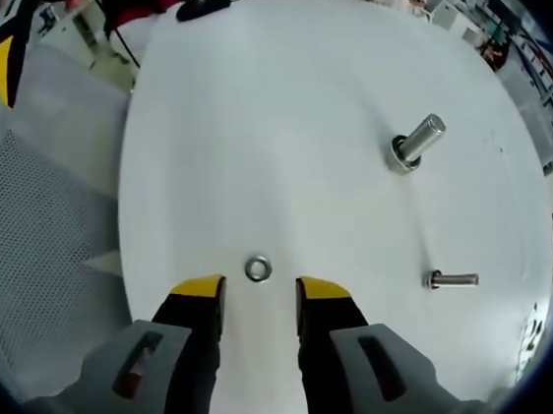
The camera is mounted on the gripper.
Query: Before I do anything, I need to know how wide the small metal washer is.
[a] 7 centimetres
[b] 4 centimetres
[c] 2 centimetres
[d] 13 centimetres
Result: [c]
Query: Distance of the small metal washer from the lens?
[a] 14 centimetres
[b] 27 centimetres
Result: [a]
